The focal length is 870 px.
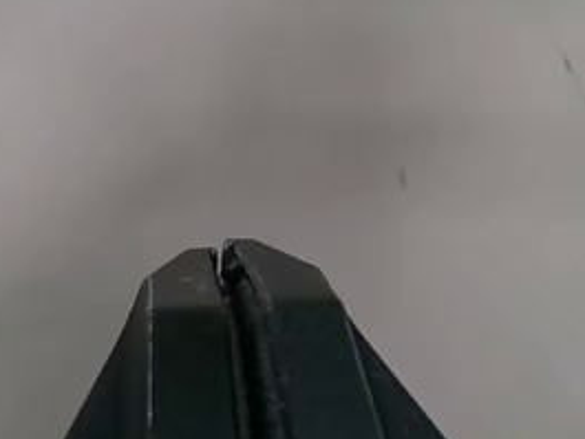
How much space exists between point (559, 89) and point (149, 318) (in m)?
0.096

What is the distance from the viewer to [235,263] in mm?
84

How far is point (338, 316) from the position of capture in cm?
7.5

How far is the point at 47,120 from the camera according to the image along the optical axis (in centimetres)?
11.1

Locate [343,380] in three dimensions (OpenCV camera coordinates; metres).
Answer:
(0.004, 0.012, 0.069)

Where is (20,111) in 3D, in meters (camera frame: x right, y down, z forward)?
(-0.036, -0.014, 0.111)

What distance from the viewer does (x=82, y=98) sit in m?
0.114

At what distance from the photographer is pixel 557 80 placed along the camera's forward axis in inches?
5.79

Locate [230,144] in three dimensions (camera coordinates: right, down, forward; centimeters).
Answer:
(-0.9, -1.0, 11.8)

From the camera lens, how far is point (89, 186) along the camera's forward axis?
0.109 meters

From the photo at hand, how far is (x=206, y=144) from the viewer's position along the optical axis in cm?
11.7

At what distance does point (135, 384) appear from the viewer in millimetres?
67

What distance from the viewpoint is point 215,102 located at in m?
0.120
